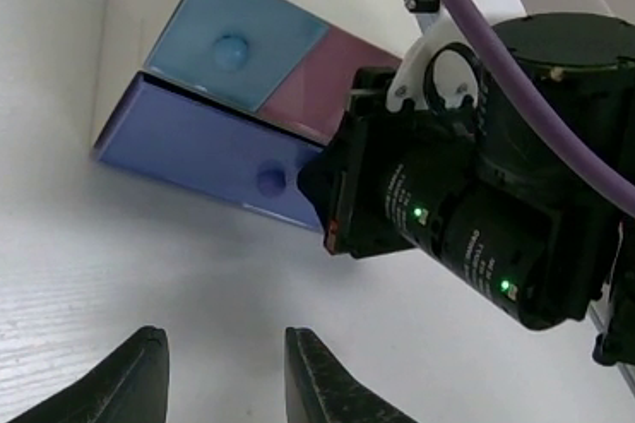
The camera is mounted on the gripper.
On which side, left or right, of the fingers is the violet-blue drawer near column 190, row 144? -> Hmm, left.
